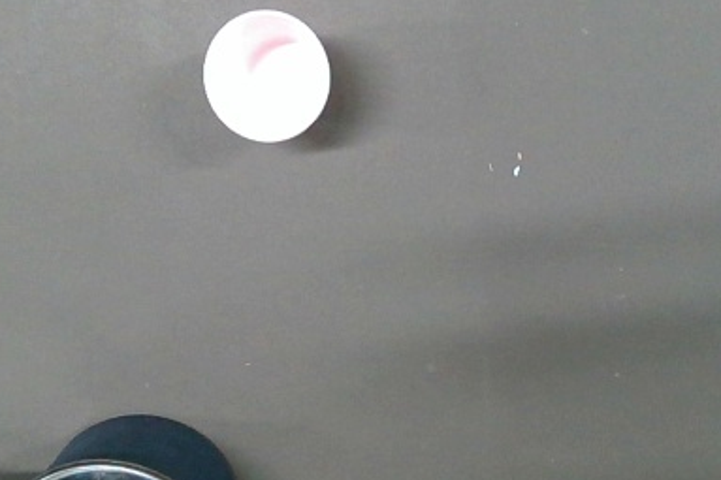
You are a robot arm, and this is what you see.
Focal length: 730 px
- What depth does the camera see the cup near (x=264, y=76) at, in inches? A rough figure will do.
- 19 inches.
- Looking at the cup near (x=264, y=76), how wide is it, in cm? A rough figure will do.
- 8 centimetres.
